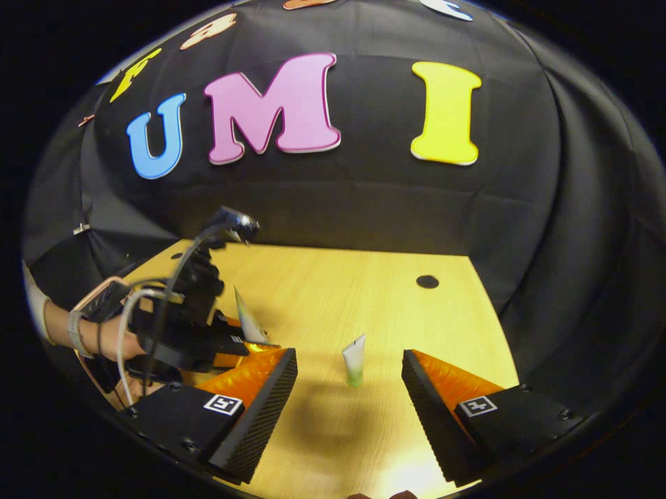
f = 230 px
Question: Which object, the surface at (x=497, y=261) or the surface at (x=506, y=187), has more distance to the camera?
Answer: the surface at (x=497, y=261)

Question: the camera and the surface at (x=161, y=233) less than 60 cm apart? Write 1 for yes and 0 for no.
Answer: 0

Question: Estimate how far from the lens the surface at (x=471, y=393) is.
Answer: ~6.9 cm

